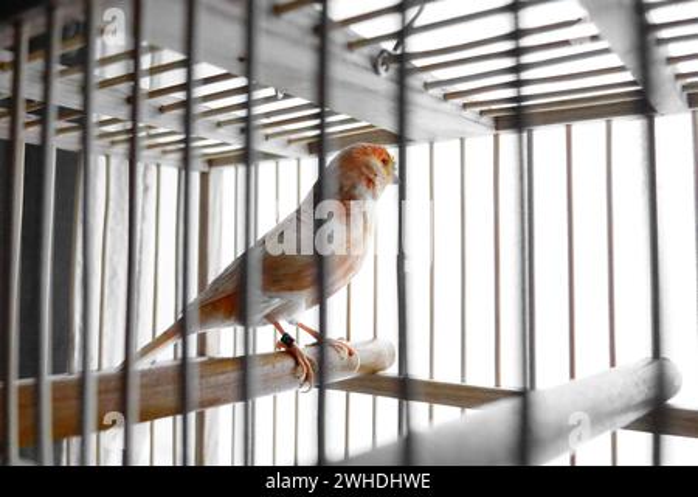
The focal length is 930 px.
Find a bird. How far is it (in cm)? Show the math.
Location: (300, 258)
Opposite edges: (138, 361), (393, 159)
Apparent size = √((393 - 138)² + (361 - 159)²) = 325 px
Physical size ≈ 12.0 cm
Depth = focal length · physical size / apparent size = 930 · 12.0 / 325 = 34.3 cm
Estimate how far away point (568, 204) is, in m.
0.392
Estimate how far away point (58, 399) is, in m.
0.278
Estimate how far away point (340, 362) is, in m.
0.370
